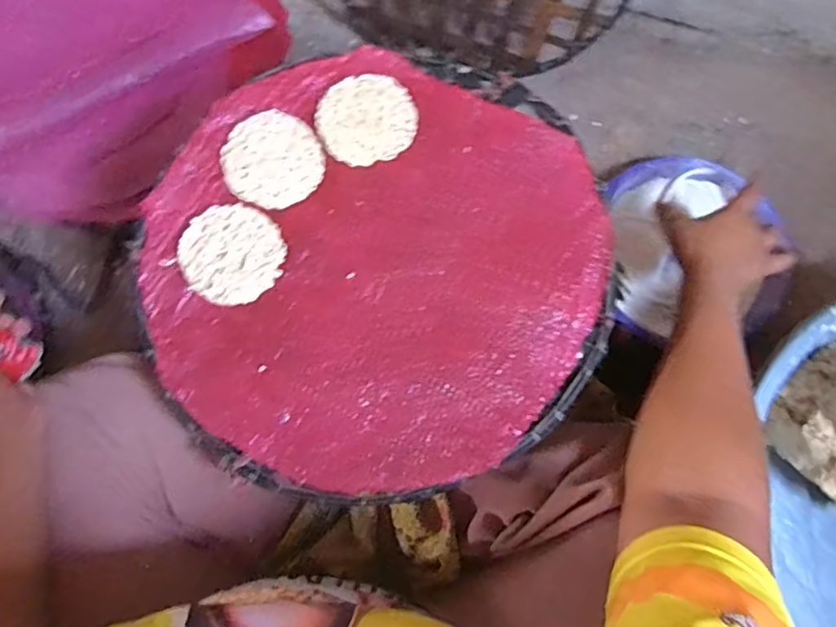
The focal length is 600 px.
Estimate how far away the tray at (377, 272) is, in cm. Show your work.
Edges: (138, 272), (610, 272)
Real size ≈ 36.2 cm
Size in pixels = 610 − 138 = 472 px
Depth = focal length × real size / size in pixels = 600 × 36.2 / 472 = 46.0 cm
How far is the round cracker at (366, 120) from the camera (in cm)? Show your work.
Edges: (313, 117), (419, 117)
Real size ≈ 8.6 cm
Size in pixels = 419 − 313 = 106 px
Depth = focal length × real size / size in pixels = 600 × 8.6 / 106 = 48.7 cm
